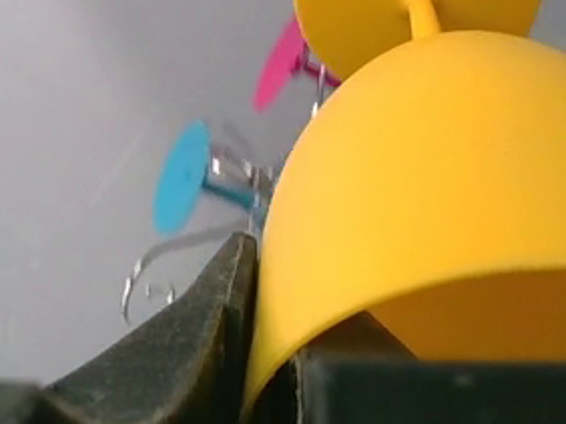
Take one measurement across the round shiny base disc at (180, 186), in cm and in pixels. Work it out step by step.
Real span ≈ 7.3 cm
Edges: (164, 235), (201, 124)
Span in the image = √((201 - 164)² + (235 - 124)²) = 117 px
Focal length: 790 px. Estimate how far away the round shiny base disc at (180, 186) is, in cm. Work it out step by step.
Depth = focal length × real span / span in the image = 790 × 7.3 / 117 = 49.3 cm
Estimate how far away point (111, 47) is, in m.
0.730
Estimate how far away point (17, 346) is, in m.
0.693
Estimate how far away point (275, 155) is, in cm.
80.9
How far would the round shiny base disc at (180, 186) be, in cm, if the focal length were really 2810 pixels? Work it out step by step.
Depth = focal length × real span / span in the image = 2810 × 7.3 / 117 = 175.3 cm
